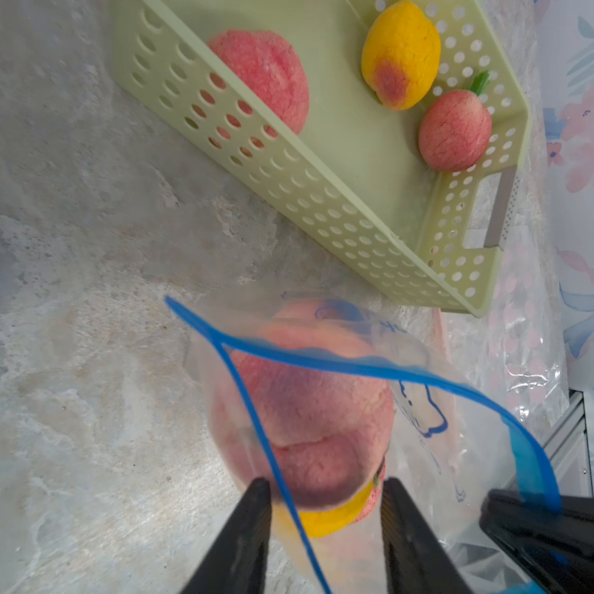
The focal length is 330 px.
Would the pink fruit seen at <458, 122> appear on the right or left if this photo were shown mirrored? Left.
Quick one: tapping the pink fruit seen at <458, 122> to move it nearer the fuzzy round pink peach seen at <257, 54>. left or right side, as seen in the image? Right.
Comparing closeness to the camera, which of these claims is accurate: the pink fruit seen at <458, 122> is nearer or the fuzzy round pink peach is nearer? The fuzzy round pink peach is nearer.
